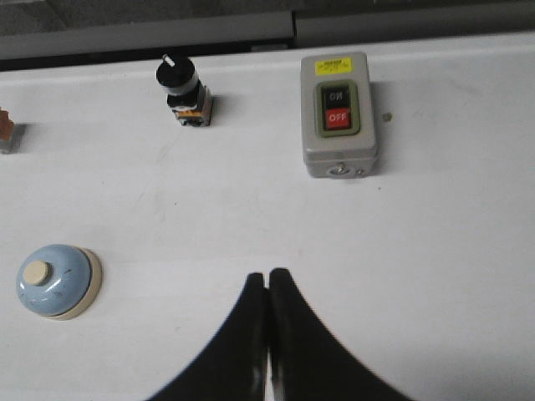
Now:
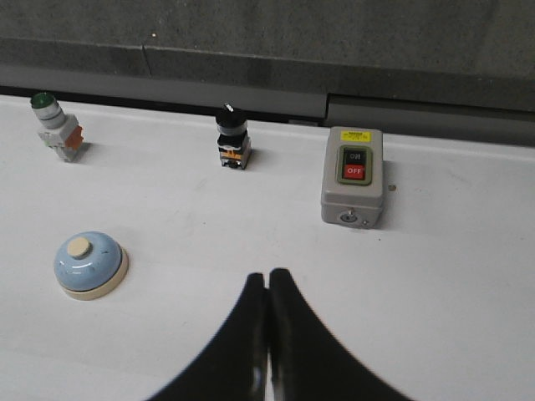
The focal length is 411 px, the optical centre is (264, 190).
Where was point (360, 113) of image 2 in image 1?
[336, 24]
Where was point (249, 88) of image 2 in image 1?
[193, 20]
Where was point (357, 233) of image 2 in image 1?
[352, 184]
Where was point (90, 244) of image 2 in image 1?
[49, 265]
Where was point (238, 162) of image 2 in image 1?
[199, 119]
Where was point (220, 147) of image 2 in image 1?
[172, 109]
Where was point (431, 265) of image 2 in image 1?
[440, 209]
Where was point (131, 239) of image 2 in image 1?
[98, 239]
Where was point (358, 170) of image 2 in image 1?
[342, 116]
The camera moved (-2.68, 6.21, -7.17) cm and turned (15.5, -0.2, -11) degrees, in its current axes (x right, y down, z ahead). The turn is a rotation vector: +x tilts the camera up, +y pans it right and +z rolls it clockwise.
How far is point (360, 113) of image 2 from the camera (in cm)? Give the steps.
In image 1: (336, 24)
Lens distortion: small
Corrected for the turn = (336, 24) rotated by (-15.5, 0.2, 11) degrees = (351, 158)
Shift in y = 158 - 113 = 45 px
Pixels from centre = 158 - 190 = -32 px
Depth = (focal length * move down - pixels from centre * move ahead) / shift = (411 * 6.21 - (-32) * (-7.17)) / 45 = (2552.31 - 229.44) / 45 = 2322.87 / 45 = 51.6 cm
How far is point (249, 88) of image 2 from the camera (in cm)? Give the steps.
In image 1: (193, 20)
Lens distortion: small
Corrected for the turn = (193, 20) rotated by (-15.5, 0.2, 11) degrees = (221, 130)
Shift in y = 130 - 88 = 42 px
Pixels from centre = 130 - 190 = -60 px
Depth = (focal length * move down - pixels from centre * move ahead) / shift = (411 * 6.21 - (-60) * (-7.17)) / 42 = (2552.31 - 430.2) / 42 = 2122.11 / 42 = 50.5 cm
